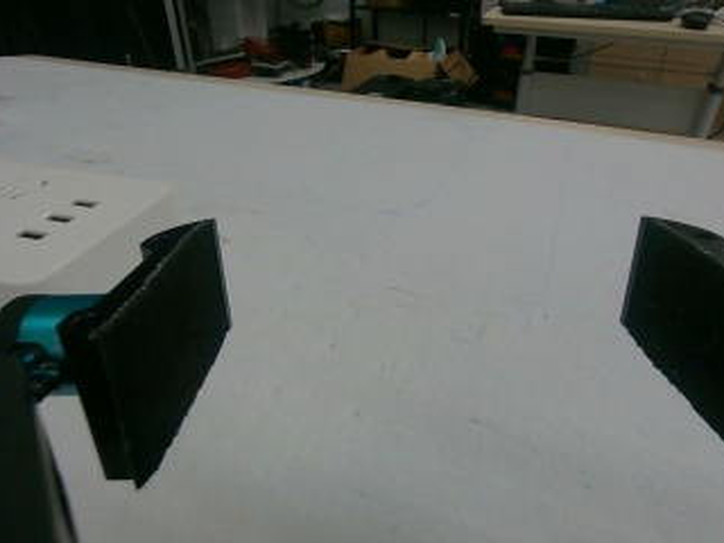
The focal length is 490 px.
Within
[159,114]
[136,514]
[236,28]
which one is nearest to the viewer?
[136,514]

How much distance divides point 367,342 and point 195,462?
0.073m

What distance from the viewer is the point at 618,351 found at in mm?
183

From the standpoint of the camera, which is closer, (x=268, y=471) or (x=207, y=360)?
(x=207, y=360)

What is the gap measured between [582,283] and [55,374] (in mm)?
208

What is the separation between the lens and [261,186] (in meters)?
0.306

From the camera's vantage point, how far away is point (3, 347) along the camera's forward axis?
71 mm

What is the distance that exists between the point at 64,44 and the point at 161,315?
88.12 inches

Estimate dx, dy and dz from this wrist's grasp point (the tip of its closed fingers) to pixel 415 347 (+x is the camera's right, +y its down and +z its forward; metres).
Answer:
(0.006, 0.023, 0.076)

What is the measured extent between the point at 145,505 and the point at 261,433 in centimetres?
3.6

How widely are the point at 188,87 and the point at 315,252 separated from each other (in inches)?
13.96

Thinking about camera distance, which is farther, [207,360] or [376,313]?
[376,313]

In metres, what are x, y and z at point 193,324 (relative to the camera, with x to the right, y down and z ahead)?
(-0.029, 0.009, 0.088)

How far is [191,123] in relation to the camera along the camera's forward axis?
1.348ft

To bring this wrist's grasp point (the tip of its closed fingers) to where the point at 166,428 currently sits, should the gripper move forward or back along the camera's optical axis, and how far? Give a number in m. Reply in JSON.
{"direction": "back", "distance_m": 0.035}

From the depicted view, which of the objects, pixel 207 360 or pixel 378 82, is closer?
pixel 207 360

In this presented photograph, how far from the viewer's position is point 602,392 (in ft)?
0.548

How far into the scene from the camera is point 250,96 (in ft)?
1.567

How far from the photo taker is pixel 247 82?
519mm

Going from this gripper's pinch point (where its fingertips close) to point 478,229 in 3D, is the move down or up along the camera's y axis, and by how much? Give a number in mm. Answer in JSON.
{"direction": "up", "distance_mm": 29}

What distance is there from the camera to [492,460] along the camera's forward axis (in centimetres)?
14.6

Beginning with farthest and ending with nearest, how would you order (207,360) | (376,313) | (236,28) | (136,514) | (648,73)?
(236,28) > (648,73) > (376,313) > (136,514) > (207,360)

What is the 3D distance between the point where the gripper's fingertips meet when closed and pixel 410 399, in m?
0.066

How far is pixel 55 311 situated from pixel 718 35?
4.749ft

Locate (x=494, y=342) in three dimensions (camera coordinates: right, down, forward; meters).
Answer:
(0.052, 0.028, 0.189)

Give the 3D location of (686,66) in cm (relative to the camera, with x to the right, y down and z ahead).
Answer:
(129.1, -81.5, 187.8)

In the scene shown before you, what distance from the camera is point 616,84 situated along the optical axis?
5.266 feet
